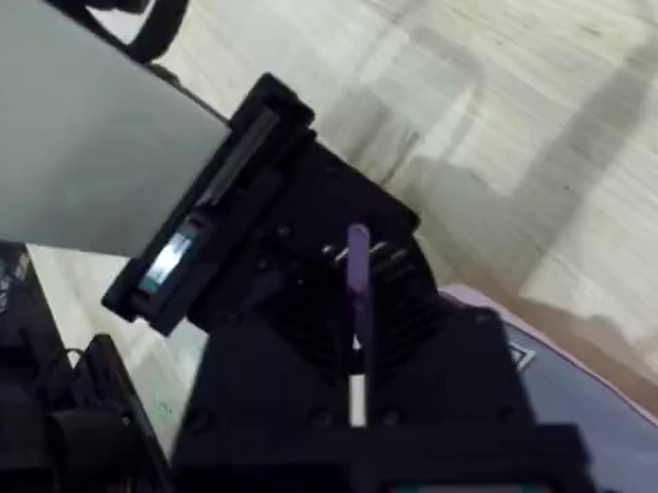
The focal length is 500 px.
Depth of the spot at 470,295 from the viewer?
273 mm
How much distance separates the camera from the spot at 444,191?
303 mm
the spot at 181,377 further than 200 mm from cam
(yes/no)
yes
